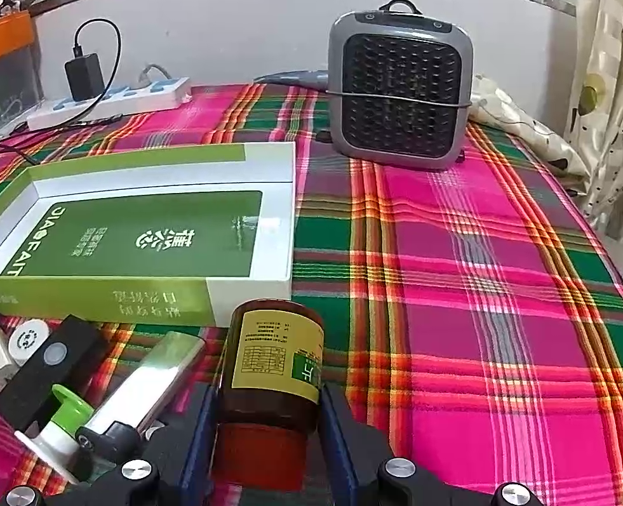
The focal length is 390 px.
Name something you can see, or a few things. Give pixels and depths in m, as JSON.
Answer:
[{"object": "plaid cloth", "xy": [488, 314], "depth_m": 0.203}, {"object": "open green box", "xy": [113, 301], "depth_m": 0.178}, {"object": "brown jar", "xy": [274, 372], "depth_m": 0.104}]

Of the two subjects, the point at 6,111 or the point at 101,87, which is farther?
the point at 6,111

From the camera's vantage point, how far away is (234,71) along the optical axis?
64.9cm

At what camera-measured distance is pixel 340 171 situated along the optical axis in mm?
323

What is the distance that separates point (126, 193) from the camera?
29.0 centimetres

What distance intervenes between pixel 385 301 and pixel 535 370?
0.300ft

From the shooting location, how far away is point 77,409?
0.407 feet

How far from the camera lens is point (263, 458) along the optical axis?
9.1 centimetres

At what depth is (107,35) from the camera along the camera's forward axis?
1.933 feet

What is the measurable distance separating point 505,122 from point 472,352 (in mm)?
371

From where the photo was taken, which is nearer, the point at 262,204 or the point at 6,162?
the point at 262,204

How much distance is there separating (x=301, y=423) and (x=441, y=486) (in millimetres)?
45

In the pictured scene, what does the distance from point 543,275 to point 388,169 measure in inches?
6.06

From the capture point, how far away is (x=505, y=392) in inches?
6.46

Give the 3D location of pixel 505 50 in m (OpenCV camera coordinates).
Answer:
(0.364, -0.377, 0.584)

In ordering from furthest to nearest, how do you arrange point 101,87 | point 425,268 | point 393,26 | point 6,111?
point 6,111, point 101,87, point 393,26, point 425,268

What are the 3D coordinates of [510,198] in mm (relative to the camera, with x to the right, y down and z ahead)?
(175, -51, 308)

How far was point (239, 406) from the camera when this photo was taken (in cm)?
9.8
